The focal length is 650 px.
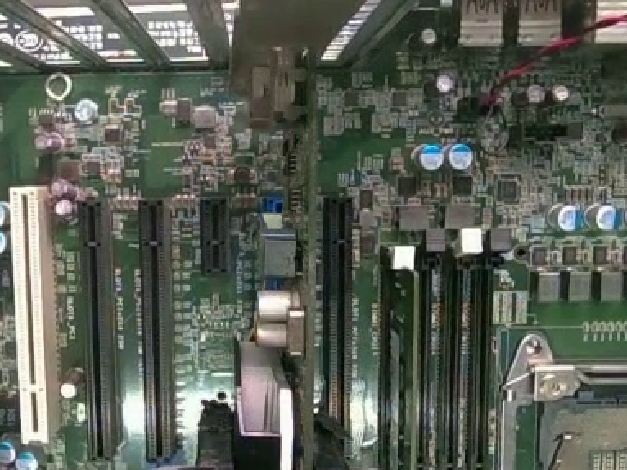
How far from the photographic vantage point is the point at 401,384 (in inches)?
8.60

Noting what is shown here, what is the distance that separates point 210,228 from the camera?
0.214 m

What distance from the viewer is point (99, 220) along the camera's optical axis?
0.208 metres

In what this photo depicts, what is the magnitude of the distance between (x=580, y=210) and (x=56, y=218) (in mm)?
178

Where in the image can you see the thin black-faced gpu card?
(269, 403)

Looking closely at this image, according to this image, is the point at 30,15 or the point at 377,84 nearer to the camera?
the point at 30,15

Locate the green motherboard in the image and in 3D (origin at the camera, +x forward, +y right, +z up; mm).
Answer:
(500, 158), at (225, 62, 26)

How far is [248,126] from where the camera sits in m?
0.216

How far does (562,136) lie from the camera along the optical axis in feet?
0.738

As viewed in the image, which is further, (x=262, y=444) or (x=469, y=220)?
(x=469, y=220)

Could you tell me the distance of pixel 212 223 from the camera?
0.214m

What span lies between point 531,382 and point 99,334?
151 millimetres

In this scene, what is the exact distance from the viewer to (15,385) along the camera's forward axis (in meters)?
0.217

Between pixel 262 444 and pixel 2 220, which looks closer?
pixel 262 444

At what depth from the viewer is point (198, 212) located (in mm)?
217

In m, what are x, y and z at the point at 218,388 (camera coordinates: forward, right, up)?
(0.223, -0.033, -0.054)

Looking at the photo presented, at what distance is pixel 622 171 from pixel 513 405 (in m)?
0.088

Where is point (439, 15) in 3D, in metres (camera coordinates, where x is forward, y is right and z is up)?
(0.214, 0.040, 0.071)

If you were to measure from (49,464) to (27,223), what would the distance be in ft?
0.288
